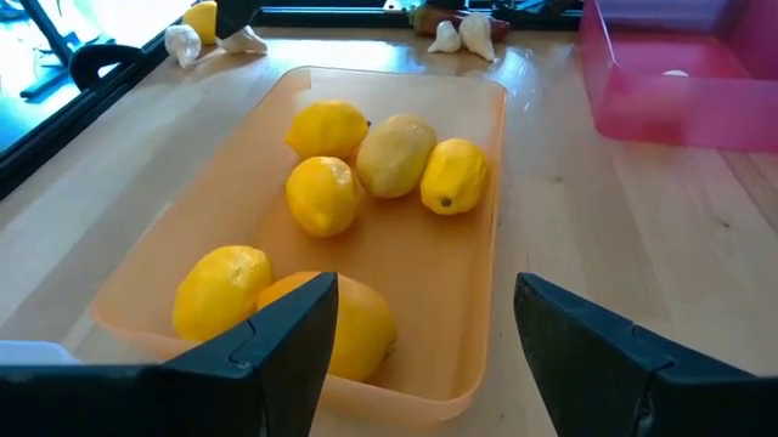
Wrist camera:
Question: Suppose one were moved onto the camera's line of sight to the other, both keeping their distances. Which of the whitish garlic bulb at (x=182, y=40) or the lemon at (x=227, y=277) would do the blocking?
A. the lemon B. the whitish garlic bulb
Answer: A

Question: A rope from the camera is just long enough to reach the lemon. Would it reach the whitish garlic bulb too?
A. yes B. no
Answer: B

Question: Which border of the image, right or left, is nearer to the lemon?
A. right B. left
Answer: B

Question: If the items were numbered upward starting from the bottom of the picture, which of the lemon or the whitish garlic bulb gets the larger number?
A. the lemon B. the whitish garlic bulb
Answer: B

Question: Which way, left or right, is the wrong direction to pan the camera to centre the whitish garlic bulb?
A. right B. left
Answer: A

